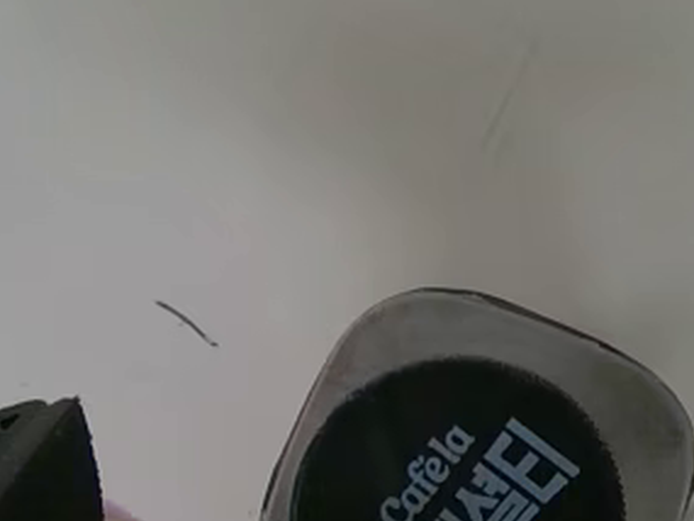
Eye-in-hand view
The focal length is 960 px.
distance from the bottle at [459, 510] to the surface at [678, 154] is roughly 198 mm
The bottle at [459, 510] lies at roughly 105 mm from the camera.
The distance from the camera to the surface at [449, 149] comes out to 286 mm.
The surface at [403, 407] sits 110 mm from the camera.
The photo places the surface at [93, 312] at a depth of 295 mm.
